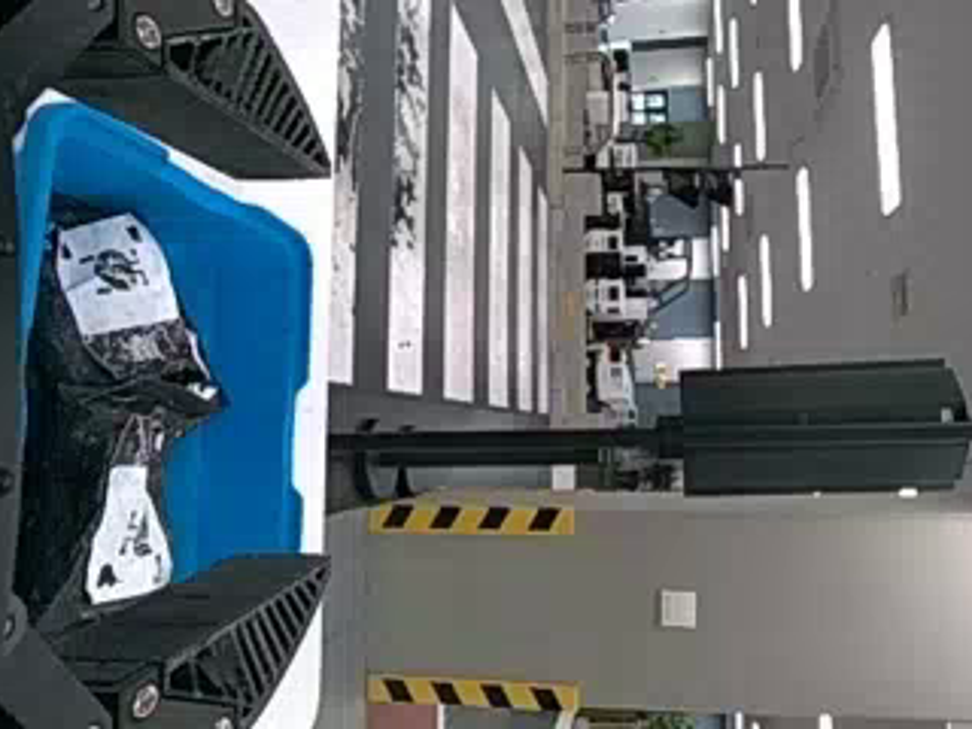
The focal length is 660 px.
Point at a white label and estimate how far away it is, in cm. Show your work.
Location: (113, 265)
Edge pixels: (100, 224), (128, 327)
Size in pixels = sqrt((128 - 100)^2 + (327 - 224)^2) = 107 px
Physical size: about 6.2 cm
Depth = focal length * physical size / size in pixels = 660 * 6.2 / 107 = 38.2 cm
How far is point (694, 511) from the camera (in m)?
2.39
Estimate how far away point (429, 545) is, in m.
2.48
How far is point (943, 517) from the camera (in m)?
2.27
